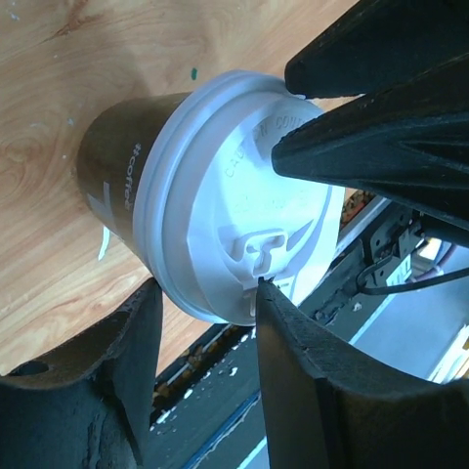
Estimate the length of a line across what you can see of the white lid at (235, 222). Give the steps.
Actual span ≈ 7.8 cm
Edges: (219, 320), (260, 74)
Span in pixels = √((260 − 219)² + (320 − 74)²) = 249 px
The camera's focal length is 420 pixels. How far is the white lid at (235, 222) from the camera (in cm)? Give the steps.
Distance from the camera = focal length × actual span / span in pixels = 420 × 7.8 / 249 = 13.2 cm
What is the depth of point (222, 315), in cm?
13.5
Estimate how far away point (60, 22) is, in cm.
17.9
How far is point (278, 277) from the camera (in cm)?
14.8
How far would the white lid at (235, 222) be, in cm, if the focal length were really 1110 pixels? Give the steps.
Distance from the camera = focal length × actual span / span in pixels = 1110 × 7.8 / 249 = 34.8 cm
